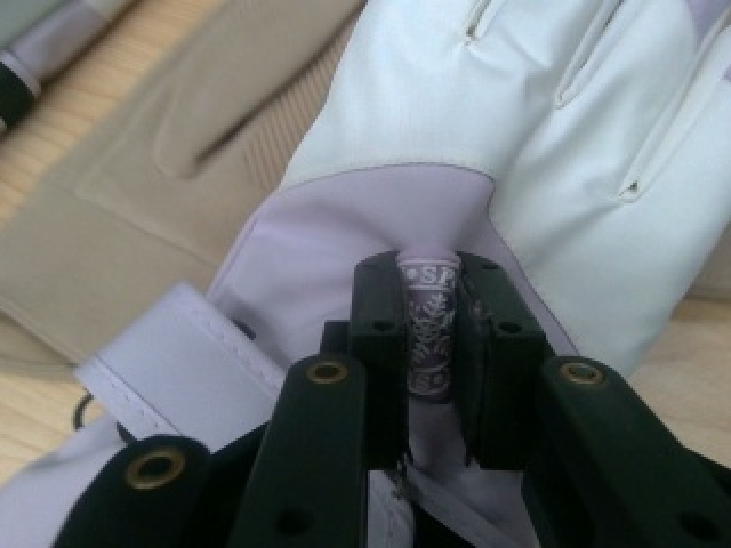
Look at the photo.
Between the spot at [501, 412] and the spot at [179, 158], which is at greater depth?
The spot at [179, 158].
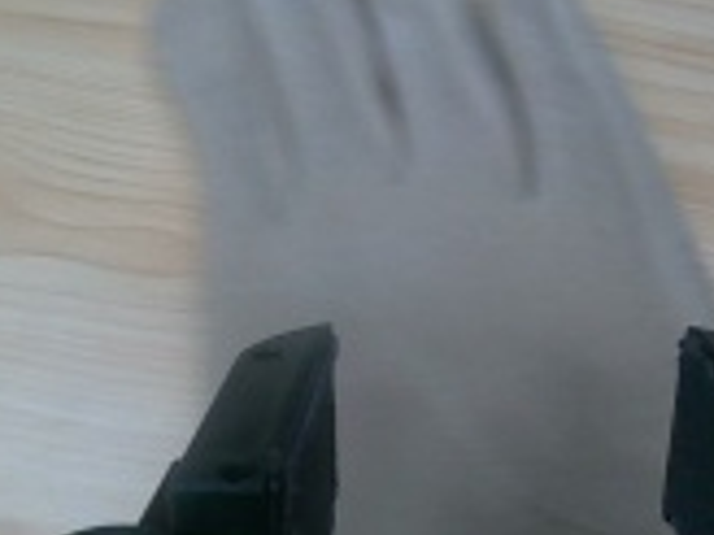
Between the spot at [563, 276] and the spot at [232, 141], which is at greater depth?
The spot at [232, 141].
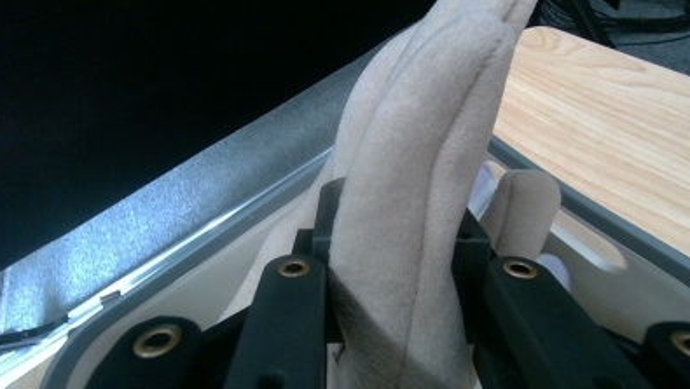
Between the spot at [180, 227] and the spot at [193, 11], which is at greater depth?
The spot at [180, 227].
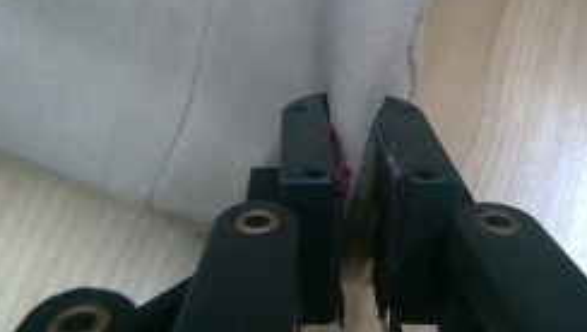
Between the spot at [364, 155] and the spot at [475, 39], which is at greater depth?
The spot at [475, 39].
